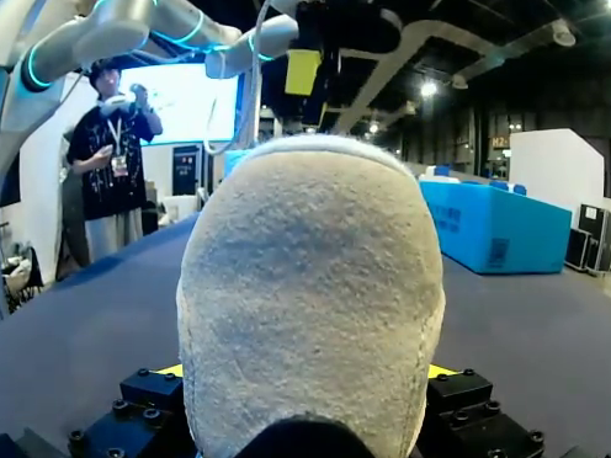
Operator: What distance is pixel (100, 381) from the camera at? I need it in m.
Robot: Roughly 0.108 metres from the viewpoint.
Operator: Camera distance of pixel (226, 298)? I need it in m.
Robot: Its depth is about 0.054 metres.
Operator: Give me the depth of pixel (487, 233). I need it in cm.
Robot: I'd estimate 33.6 centimetres.
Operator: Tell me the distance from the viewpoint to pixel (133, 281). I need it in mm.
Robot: Estimated at 274 millimetres.
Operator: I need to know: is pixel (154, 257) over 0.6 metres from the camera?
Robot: nope
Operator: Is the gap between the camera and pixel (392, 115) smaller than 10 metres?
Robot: yep
